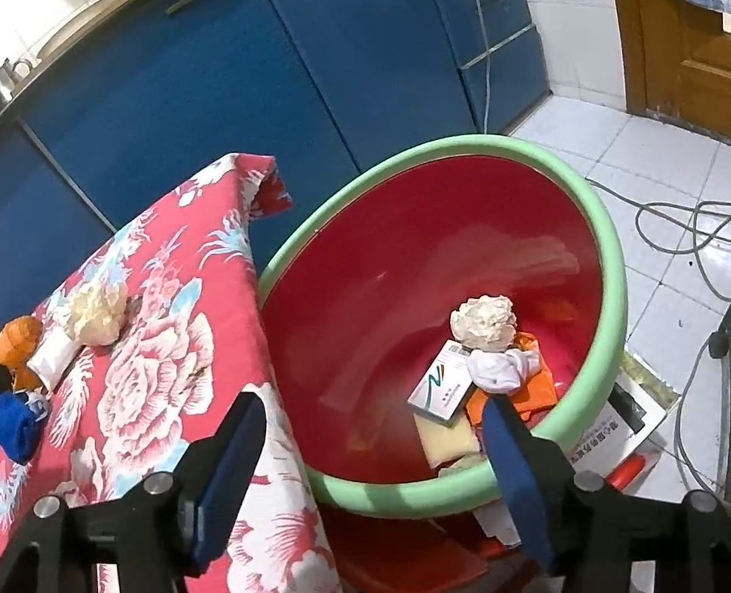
> Is the surface at column 388, row 319 or is the surface at column 600, row 0 the farther one from the camera?
The surface at column 600, row 0.
> Which of the two, the surface at column 128, row 166 or the surface at column 514, row 198, is further from the camera?
The surface at column 128, row 166.
> Along the viewing direction, how far away is the surface at column 677, row 197 (m)?
0.765 metres.
> Which one's further back, the surface at column 207, row 287 or the surface at column 574, row 451?
The surface at column 574, row 451.
> So how far is the surface at column 207, row 287 from the surface at column 128, row 166 (m)?
0.490 metres.
> Next, the distance between the surface at column 574, row 451 and the surface at column 388, row 319. Give it in m.
0.230 metres.
